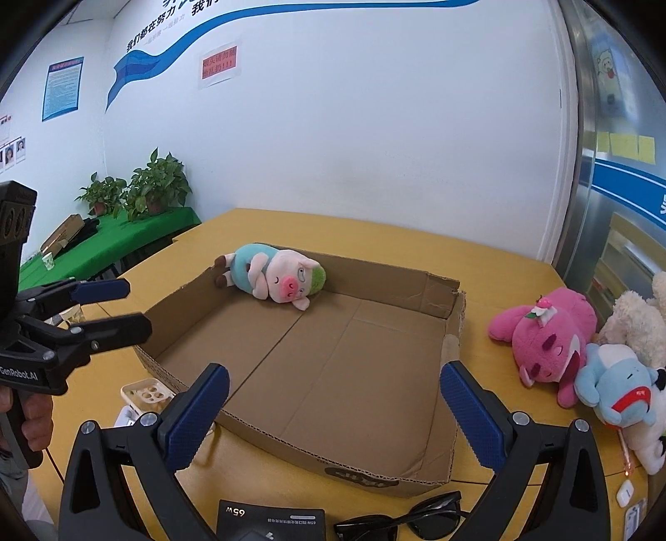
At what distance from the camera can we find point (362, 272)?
0.468 m

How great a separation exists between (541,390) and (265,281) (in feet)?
1.684

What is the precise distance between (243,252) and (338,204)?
55.6 cm

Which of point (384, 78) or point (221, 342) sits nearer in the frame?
point (221, 342)

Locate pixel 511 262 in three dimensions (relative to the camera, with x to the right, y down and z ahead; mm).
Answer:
(563, -80, 665)

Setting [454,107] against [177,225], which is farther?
[177,225]

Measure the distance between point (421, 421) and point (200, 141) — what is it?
136.3 centimetres

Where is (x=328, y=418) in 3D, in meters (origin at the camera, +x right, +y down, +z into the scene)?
(-0.005, 0.158, 0.285)

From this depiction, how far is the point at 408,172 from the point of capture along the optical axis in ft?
2.494

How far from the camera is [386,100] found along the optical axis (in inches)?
25.77

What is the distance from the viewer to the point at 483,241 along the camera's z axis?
769mm

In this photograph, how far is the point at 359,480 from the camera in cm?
18.0

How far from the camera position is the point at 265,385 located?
1.060 ft

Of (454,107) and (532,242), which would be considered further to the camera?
(532,242)

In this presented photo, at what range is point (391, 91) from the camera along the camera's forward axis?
63.1 centimetres

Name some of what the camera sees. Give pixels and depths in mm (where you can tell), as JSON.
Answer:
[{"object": "small white earbud case", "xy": [624, 493]}, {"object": "magenta plush bear", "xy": [549, 337], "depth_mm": 266}, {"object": "light blue plush animal", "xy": [620, 382]}, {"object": "cream fluffy plush", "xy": [637, 316]}]

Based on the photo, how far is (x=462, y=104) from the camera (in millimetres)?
567

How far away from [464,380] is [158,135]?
1721 mm
